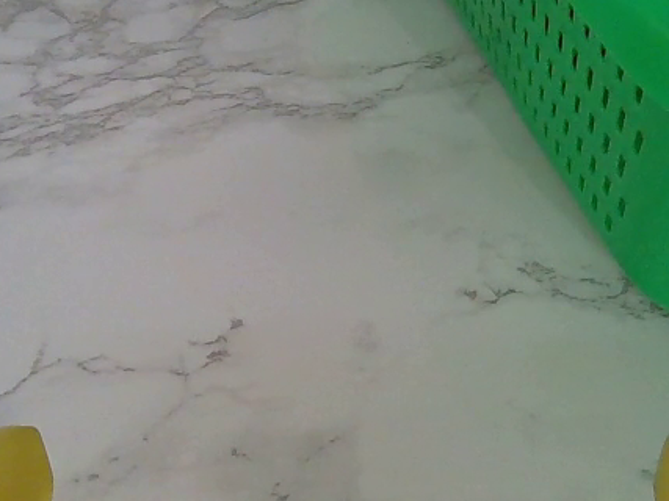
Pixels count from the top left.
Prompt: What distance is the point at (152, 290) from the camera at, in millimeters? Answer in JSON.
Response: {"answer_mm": 181}

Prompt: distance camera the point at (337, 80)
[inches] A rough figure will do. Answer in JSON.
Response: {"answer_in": 9}

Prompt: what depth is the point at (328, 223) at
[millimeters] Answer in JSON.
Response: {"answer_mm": 193}

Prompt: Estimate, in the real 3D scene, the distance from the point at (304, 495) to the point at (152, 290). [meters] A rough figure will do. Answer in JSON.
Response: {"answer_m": 0.07}

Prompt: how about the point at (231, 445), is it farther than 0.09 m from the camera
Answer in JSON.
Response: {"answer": true}

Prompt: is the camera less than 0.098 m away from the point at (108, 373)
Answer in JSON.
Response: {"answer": false}

